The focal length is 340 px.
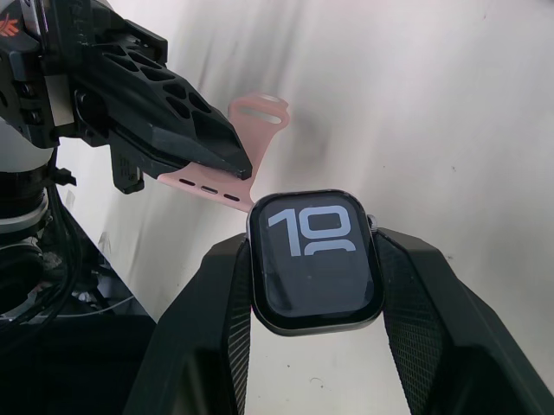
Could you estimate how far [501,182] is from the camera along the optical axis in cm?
12.4

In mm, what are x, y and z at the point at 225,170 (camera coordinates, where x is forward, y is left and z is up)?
(113, 17, 13)

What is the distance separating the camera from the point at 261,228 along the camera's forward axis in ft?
0.31

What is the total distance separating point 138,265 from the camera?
0.32 m

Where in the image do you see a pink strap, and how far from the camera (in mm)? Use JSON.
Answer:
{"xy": [254, 136], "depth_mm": 155}

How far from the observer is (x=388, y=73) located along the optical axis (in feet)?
0.53

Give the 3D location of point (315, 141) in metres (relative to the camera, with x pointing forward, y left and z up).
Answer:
(0.189, -0.021, 0.037)

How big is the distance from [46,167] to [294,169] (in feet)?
0.59

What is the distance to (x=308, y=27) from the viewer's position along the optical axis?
204mm

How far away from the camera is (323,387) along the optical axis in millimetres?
166

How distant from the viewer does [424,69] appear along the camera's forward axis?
0.15 m

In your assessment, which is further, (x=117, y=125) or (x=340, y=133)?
(x=340, y=133)

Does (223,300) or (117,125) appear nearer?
(223,300)

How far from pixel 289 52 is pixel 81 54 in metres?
0.13

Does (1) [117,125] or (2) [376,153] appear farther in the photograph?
(2) [376,153]

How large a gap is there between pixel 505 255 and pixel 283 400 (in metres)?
0.13

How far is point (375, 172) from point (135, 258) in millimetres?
258

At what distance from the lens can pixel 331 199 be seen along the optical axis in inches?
3.92
